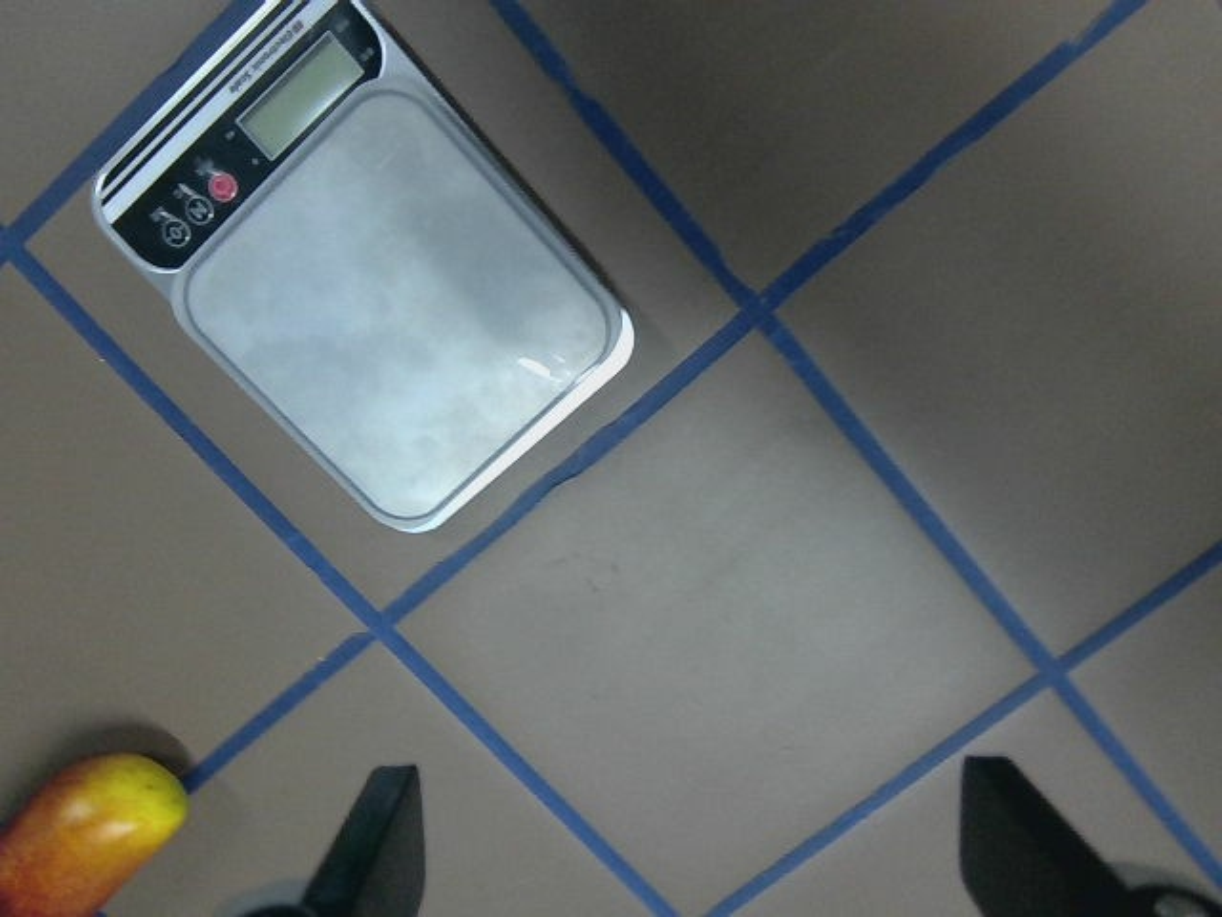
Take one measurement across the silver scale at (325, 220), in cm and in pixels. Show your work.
Real size ≈ 20.4 cm
Opposite edges: (196, 72), (521, 453)
Size in the image = √((521 − 196)² + (453 − 72)²) = 501 px
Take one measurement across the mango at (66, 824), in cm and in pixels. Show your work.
Real size ≈ 5.8 cm
Opposite edges: (35, 793), (123, 881)
Size in the image = √((123 − 35)² + (881 − 793)²) = 124 px
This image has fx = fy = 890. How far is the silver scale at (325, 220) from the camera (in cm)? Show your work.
Distance from the camera = focal length × real size / size in the image = 890 × 20.4 / 501 = 36.2 cm
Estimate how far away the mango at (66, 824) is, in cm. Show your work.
Distance from the camera = focal length × real size / size in the image = 890 × 5.8 / 124 = 41.6 cm
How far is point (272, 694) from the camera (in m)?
0.447
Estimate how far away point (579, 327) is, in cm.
36.9
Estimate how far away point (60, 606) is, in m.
0.435
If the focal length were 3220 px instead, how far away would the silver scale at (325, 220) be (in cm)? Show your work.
Distance from the camera = focal length × real size / size in the image = 3220 × 20.4 / 501 = 131.1 cm
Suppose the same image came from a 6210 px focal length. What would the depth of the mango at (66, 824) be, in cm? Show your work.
Distance from the camera = focal length × real size / size in the image = 6210 × 5.8 / 124 = 290.5 cm
